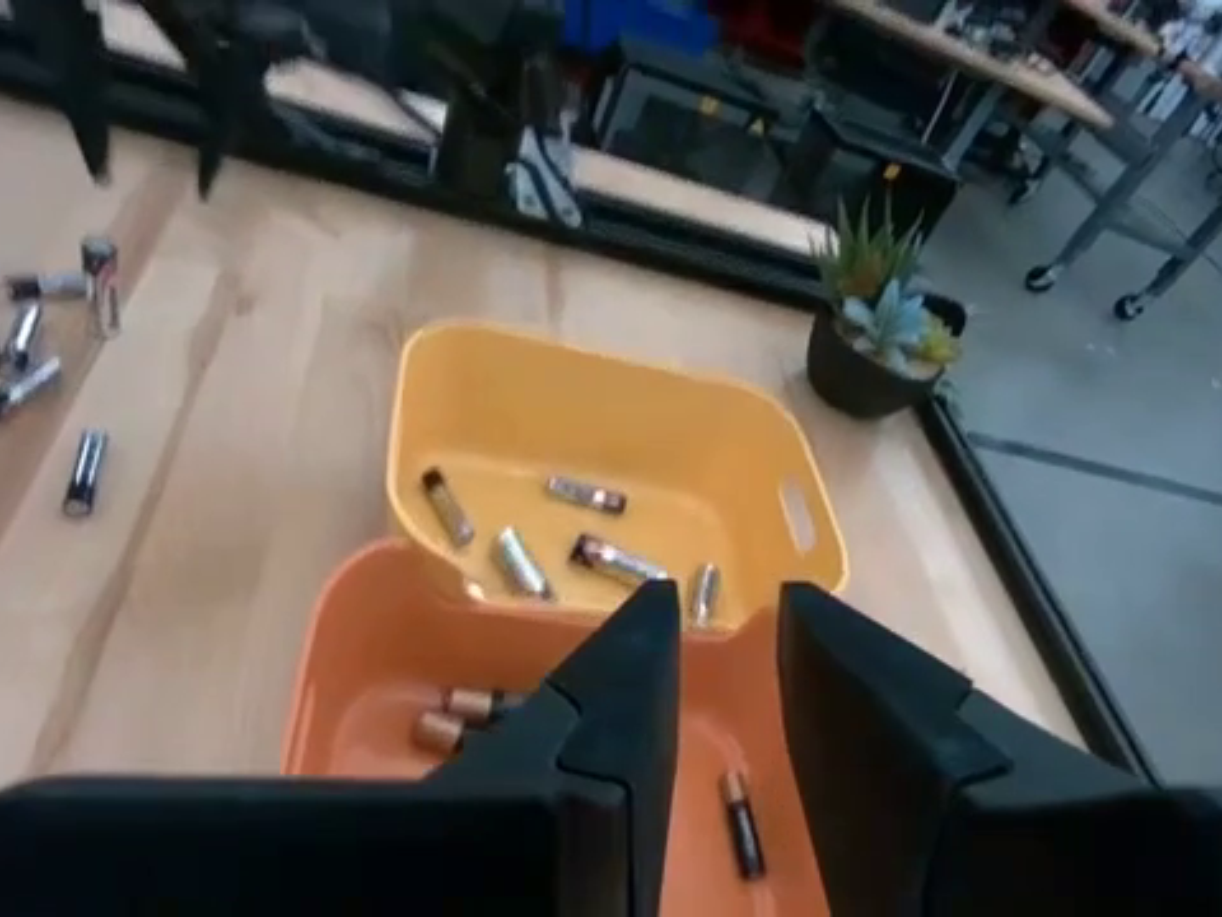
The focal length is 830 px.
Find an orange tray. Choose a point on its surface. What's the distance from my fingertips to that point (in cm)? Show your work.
Where the fingertips would meet: at (730, 605), depth ≈ 10.9 cm
Orange tray: at (525, 408), depth ≈ 41.9 cm
Forward = object depth − fingertip depth = 41.9 − 10.9 = 31.0 cm
Right of the fingertips ≈ -7.4 cm
Down from the fingertips ≈ -4.7 cm
Total distance = √(forward² + right² + down²) = √(31.0² + (-7.4)² + (-4.7)²) = 32.2 cm
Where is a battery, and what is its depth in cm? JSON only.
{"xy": [16, 390], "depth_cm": 35.0}
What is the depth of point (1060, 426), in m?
2.617
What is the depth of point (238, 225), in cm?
49.6
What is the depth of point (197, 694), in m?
0.298
